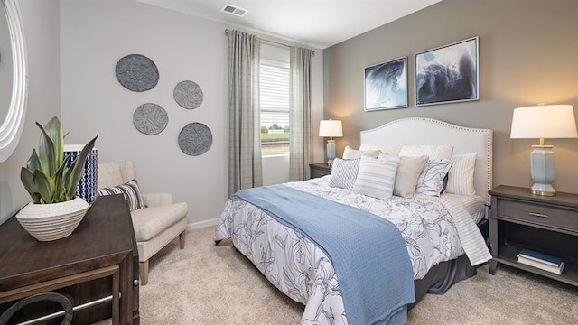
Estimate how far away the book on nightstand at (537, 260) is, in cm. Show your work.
Opposite edges: (518, 254), (563, 268)
Physical size: about 37.3 cm
Apparent size = sqrt((563 - 518)^2 + (268 - 254)^2) = 47 px
Focal length: about 270 px
Distance = focal length * physical size / apparent size = 270 * 37.3 / 47 = 214.3 cm
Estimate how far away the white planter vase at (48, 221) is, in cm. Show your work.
Opposite edges: (15, 215), (90, 206)
Physical size: about 26.8 cm
Apparent size = sqrt((90 - 15)^2 + (215 - 206)^2) = 76 px
Distance = focal length * physical size / apparent size = 270 * 26.8 / 76 = 95.2 cm
